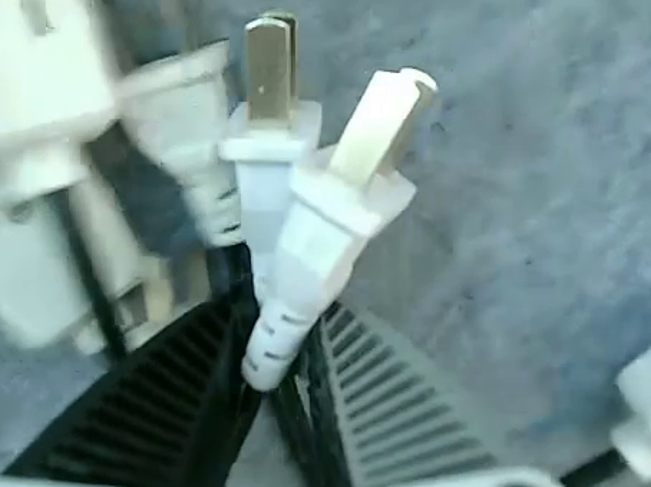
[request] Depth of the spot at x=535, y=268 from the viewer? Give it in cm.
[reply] The depth is 13.7 cm.
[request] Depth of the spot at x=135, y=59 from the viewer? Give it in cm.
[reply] The depth is 13.3 cm.
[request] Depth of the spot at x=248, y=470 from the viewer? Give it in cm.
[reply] The depth is 16.3 cm.
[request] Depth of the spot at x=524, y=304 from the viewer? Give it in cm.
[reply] The depth is 14.1 cm.
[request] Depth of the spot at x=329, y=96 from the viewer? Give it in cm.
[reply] The depth is 13.0 cm.
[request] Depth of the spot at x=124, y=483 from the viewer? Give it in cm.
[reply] The depth is 8.3 cm.
